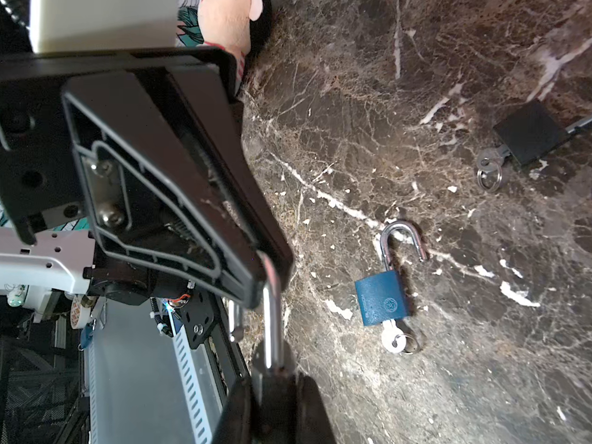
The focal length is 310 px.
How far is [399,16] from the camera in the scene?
1.032ft

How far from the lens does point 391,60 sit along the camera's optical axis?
1.019ft

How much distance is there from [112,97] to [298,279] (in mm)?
270

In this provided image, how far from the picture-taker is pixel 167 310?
0.498 metres

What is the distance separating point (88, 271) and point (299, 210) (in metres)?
0.253

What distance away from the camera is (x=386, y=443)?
0.246 m

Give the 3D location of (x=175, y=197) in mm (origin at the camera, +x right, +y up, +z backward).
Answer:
(-36, 7, -90)

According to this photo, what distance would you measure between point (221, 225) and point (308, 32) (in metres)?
0.400

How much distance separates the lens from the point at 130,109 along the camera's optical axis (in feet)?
0.293

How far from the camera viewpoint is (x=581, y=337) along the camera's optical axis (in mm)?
189

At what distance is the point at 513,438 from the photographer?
0.199 meters

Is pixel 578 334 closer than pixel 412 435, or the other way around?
pixel 578 334

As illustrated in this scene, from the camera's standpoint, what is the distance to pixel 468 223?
0.782 ft

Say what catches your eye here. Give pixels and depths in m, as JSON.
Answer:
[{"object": "key", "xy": [394, 341], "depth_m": 0.253}, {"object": "black open padlock", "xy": [529, 132], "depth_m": 0.214}, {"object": "blue padlock", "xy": [382, 298], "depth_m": 0.255}]

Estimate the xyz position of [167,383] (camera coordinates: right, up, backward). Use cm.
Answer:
(-19.7, -23.0, -46.8)

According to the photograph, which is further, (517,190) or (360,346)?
(360,346)

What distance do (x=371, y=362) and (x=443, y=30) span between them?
272mm
